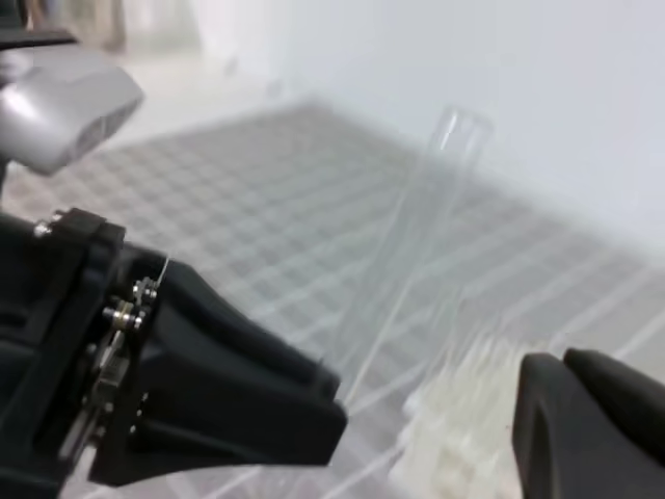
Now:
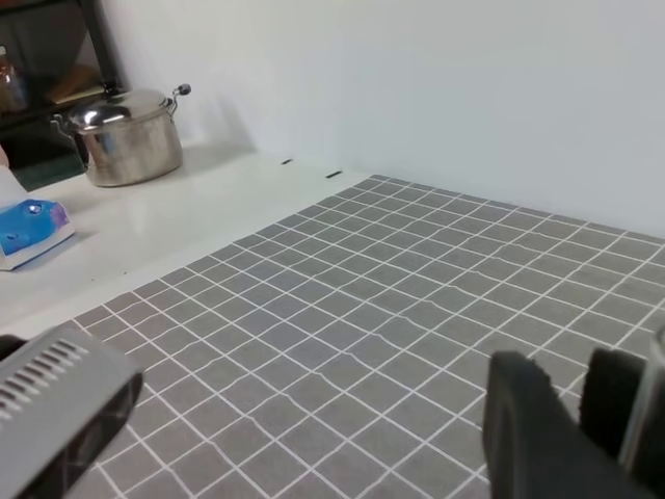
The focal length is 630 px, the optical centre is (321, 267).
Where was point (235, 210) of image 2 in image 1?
[170, 100]
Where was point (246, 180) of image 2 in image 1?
[187, 74]
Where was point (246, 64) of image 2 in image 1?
out of view
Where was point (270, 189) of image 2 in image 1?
[209, 88]
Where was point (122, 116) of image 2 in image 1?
out of view
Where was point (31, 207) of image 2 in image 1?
out of view
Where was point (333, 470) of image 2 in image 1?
hidden
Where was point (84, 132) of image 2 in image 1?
out of view
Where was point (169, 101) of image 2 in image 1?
out of view
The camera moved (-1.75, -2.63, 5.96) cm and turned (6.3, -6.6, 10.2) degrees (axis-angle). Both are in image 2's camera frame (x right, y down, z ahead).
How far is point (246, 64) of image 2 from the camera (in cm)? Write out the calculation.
Same point in image 1: out of view, so can't triangulate
Depth: about 118.4 cm
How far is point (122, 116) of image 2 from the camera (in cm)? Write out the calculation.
Same point in image 1: out of view, so can't triangulate
Depth: about 118.9 cm
